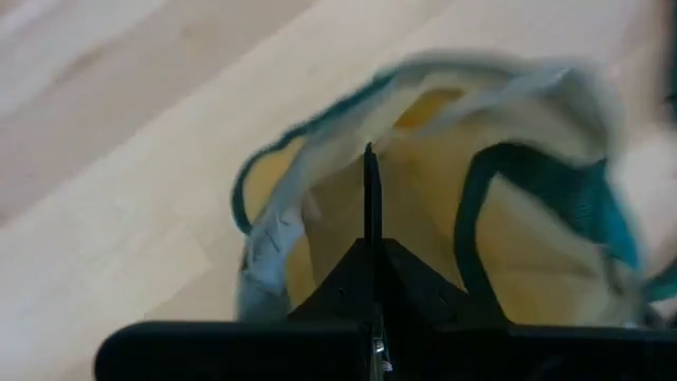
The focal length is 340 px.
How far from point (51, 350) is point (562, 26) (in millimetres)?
396

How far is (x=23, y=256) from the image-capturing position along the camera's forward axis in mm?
214

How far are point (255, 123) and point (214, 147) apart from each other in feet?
0.099

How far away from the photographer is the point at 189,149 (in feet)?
0.704

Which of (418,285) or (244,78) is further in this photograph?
(244,78)

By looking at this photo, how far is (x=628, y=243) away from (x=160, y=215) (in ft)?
1.054

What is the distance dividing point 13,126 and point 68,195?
5.1 cm

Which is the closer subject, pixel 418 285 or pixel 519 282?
pixel 418 285

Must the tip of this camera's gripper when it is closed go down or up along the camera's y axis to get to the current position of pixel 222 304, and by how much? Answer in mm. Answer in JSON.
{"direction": "down", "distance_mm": 54}

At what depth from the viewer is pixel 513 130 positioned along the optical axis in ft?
0.744

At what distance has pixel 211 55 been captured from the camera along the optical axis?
21.0 cm

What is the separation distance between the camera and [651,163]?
0.776ft

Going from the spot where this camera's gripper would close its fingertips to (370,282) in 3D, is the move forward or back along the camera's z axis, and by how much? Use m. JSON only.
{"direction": "back", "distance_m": 0.035}

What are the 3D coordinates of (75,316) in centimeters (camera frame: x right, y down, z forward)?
(-17.3, 8.0, 22.0)

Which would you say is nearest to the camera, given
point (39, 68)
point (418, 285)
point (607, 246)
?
point (418, 285)

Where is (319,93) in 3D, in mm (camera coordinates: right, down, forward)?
(-14, -63, 217)

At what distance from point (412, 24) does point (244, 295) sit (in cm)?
20.6

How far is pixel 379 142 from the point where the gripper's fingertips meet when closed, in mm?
125

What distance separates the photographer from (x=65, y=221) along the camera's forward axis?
0.700 feet

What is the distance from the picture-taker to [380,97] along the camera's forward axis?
0.717 ft

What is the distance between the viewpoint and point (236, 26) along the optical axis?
209 millimetres

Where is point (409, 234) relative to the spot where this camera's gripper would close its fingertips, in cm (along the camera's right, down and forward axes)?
(3.5, 0.8, 11.8)

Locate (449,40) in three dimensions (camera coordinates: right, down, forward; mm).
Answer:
(69, -98, 219)

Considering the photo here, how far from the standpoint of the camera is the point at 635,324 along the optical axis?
243 mm

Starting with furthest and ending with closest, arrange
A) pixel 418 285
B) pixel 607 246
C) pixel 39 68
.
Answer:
pixel 607 246, pixel 39 68, pixel 418 285

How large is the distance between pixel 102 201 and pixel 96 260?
39 mm
